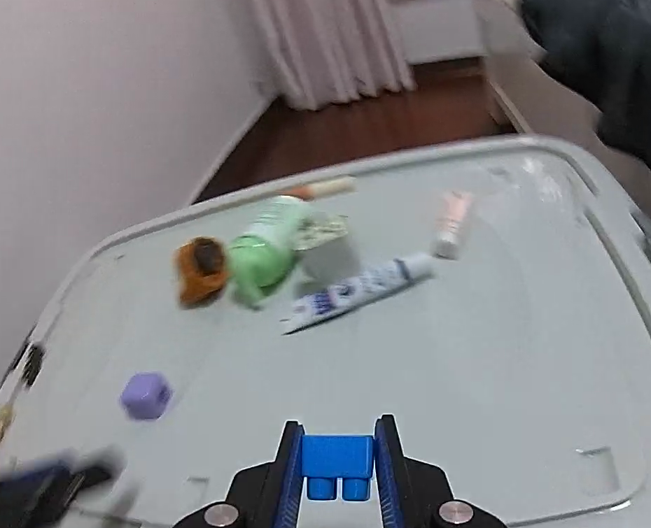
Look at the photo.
Looking at the blue brick located at (339, 464) and the spot at (369, 77), the one further back is the spot at (369, 77).
Looking at the spot at (58, 92) and the spot at (185, 202), the one further back is the spot at (185, 202).
Looking at the spot at (20, 389) and the spot at (296, 450), the one further back is the spot at (20, 389).
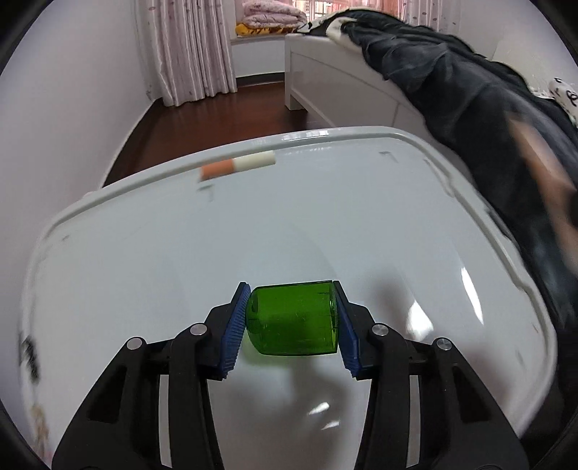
Looking at the spot at (143, 91) and the spot at (227, 388), the one further back is the spot at (143, 91).
Looking at the green plastic cap located at (292, 318) and the white bin lid located at (144, 253), the one further back is the white bin lid.
Looking at the spot at (321, 324) and the cigarette butt located at (238, 166), the one further back is the cigarette butt located at (238, 166).
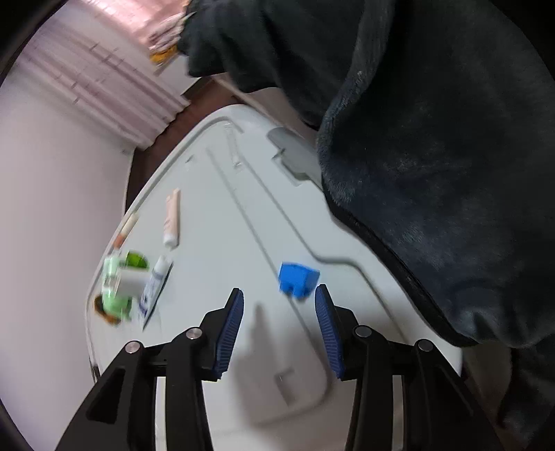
Looking at the small blue block located at (299, 279) and the dark fleece garment located at (433, 173), the one further back is the small blue block.
Looking at the spot at (223, 402) and the spot at (229, 93), the one further back is the spot at (229, 93).
Looking at the spot at (272, 411) and the spot at (138, 325), the one further back is the spot at (138, 325).
